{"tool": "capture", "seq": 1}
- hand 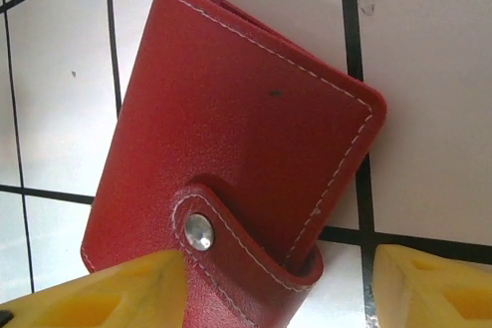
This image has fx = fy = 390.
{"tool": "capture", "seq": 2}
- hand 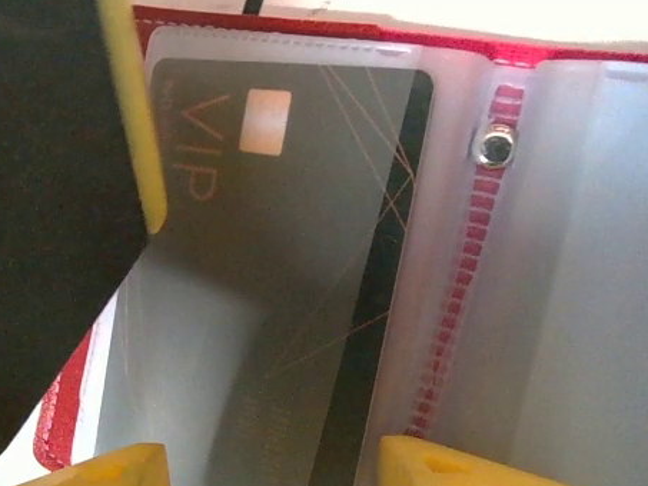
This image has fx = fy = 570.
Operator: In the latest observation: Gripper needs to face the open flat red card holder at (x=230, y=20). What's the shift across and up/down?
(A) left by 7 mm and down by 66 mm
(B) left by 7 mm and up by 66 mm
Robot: B
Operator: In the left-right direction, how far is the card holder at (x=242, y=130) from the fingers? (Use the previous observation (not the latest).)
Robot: left by 9 mm
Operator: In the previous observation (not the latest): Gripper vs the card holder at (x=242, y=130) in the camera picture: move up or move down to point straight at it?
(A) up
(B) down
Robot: A
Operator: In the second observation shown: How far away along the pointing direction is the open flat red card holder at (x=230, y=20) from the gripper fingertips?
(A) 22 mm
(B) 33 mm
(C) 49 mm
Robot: C
